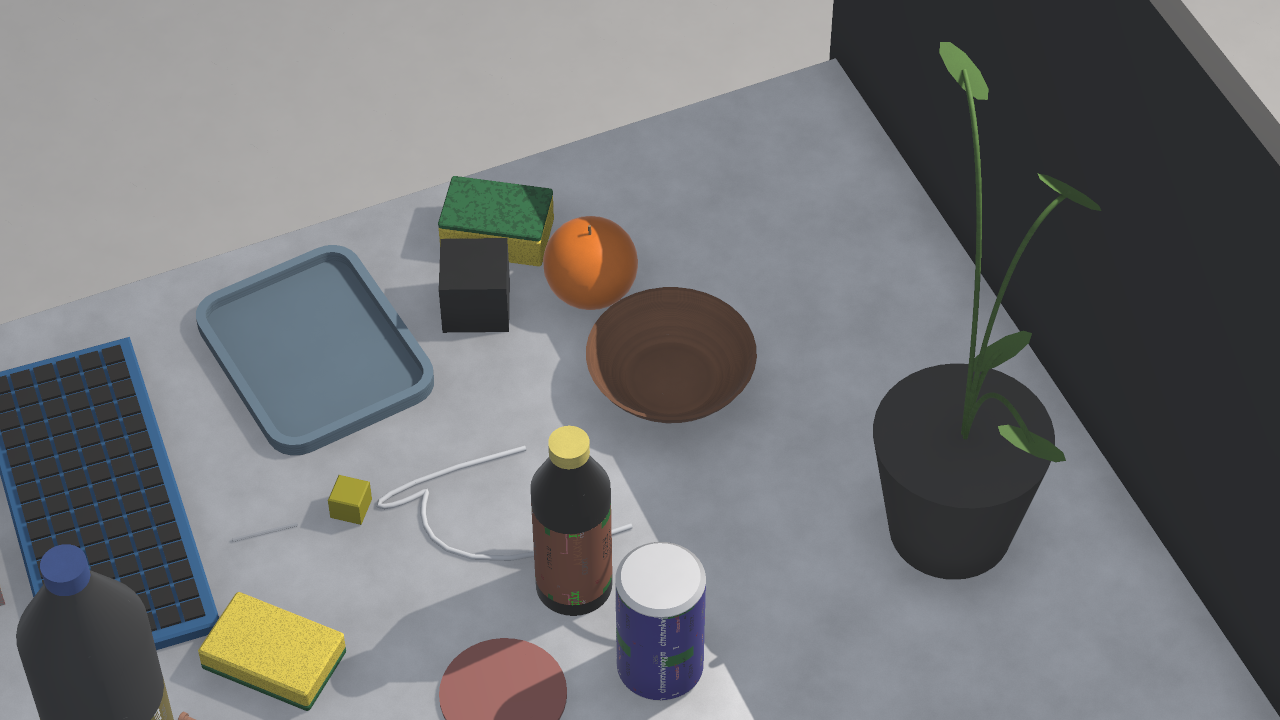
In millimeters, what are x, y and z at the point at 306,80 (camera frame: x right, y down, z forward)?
(-415, -347, 3490)

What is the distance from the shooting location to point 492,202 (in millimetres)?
2379

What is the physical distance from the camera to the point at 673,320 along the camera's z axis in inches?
91.66

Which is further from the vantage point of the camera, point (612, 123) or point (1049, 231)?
point (612, 123)

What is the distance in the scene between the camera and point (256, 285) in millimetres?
2360

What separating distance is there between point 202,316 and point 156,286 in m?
0.07

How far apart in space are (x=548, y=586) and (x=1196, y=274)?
541 millimetres

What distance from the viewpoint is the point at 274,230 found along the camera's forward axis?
10.941 feet

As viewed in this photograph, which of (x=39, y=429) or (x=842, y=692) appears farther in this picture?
(x=39, y=429)

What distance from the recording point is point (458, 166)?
339.9 cm

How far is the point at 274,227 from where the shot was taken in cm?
333.8

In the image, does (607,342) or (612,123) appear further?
(612,123)

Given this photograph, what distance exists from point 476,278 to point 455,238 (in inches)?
3.18

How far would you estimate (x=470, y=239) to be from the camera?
7.648ft

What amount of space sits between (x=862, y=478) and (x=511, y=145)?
4.175 feet

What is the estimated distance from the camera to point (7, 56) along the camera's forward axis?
138.48 inches

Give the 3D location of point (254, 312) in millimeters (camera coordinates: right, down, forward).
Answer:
(-323, -40, 2351)
